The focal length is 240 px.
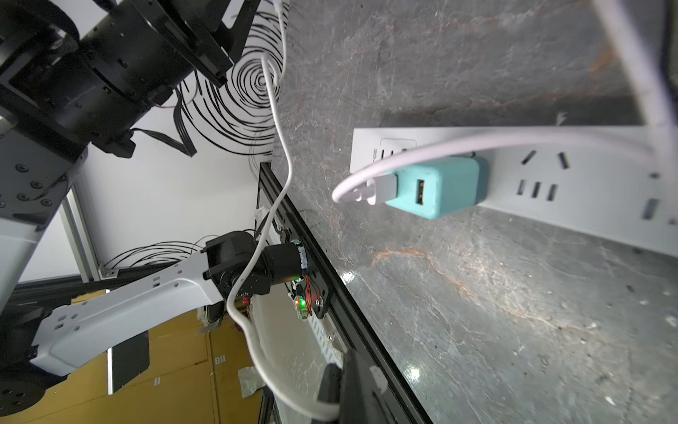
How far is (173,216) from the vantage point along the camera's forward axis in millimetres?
635

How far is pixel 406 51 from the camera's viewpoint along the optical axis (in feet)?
0.763

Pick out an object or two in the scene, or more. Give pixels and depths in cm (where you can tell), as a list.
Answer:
- white cable [257,348]
- white power strip [587,184]: 11.6 cm

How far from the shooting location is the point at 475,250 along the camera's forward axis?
0.181 meters

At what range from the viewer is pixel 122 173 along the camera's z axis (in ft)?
1.774

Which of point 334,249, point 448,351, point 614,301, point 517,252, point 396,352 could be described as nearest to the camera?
point 614,301

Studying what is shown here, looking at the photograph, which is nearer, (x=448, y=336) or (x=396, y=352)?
(x=448, y=336)

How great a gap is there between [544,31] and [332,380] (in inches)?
8.26

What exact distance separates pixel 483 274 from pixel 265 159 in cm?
59.8

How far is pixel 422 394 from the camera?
0.217m

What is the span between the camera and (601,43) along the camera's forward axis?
124 mm

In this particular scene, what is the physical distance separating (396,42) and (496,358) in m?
0.272

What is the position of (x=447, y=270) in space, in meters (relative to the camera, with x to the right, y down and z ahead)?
(0.092, 0.047, 0.199)

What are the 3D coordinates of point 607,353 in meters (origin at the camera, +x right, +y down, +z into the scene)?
(0.144, 0.071, 0.126)

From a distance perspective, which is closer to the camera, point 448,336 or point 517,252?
point 517,252

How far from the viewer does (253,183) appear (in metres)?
0.680

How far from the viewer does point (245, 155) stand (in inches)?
24.84

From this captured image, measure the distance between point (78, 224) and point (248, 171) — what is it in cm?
38.1
